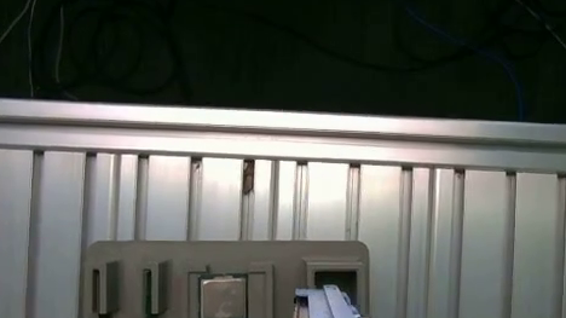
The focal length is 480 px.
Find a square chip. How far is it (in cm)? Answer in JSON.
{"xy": [221, 300], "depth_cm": 34.4}
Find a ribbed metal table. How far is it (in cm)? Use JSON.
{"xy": [520, 290], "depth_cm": 36.5}
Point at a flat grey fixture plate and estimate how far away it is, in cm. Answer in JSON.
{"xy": [156, 261], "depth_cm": 33.4}
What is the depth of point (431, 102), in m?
1.215
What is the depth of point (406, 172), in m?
0.368
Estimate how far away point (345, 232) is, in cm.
36.4
